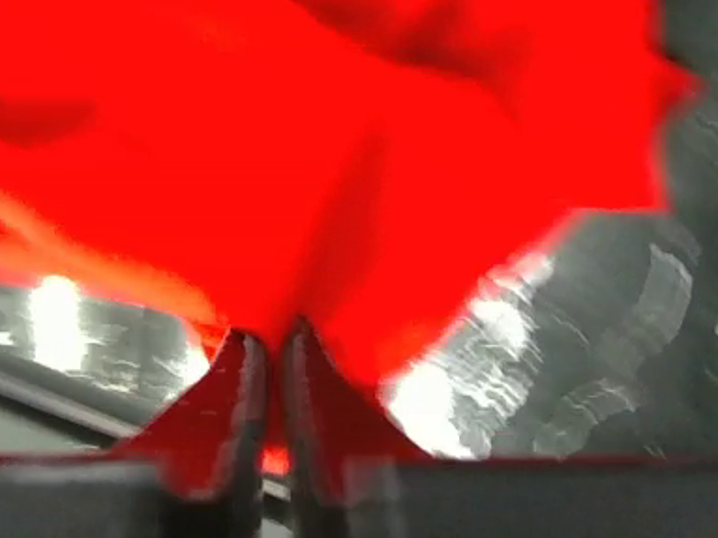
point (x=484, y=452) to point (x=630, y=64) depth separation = 0.09 meters
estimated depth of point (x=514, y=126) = 0.20 meters
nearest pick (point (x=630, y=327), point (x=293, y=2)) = point (x=293, y=2)
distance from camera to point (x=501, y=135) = 0.20 meters
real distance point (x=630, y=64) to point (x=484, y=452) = 0.15 meters
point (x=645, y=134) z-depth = 0.20 meters
